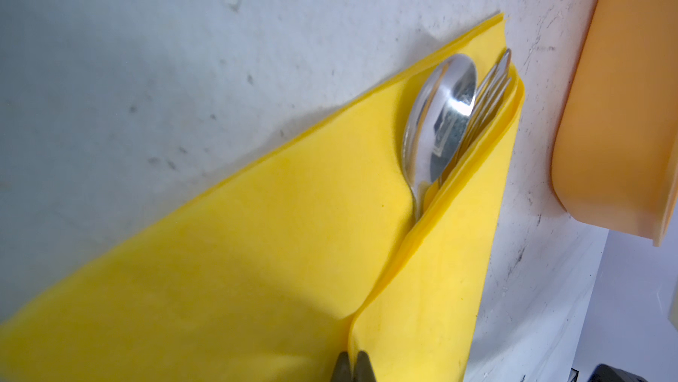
Fingertips to the spoon near [440, 115], what's the distance?
A: 4.4cm B: 9.0cm C: 18.6cm D: 2.1cm
-> B
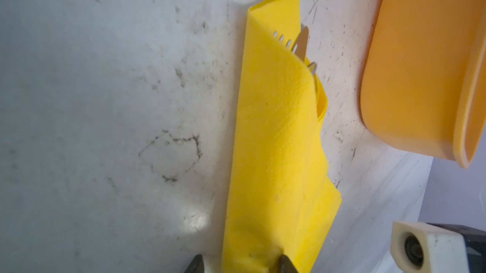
Fingertips to the orange plastic tub near [439, 43], what's the distance?
A: 78.3cm B: 36.5cm C: 7.9cm D: 17.0cm
-> D
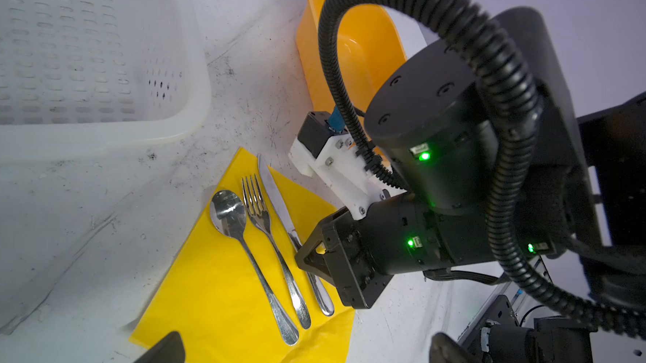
Fingertips to the white perforated basket near [86, 67], what's the distance?
A: 19.7cm B: 43.1cm C: 13.3cm D: 29.1cm
-> D
